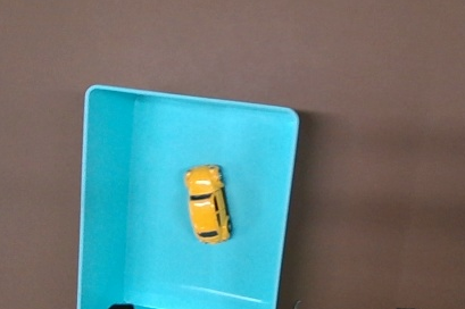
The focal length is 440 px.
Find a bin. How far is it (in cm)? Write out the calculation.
Pixel: (106, 230)
Edges: (81, 220), (283, 244)
Apparent size = sqrt((283 - 81)^2 + (244 - 220)^2) = 203 px
Physical size: about 25.8 cm
Depth = focal length * physical size / apparent size = 440 * 25.8 / 203 = 55.9 cm
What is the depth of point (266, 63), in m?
0.565
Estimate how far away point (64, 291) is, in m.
0.647
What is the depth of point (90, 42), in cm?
58.5
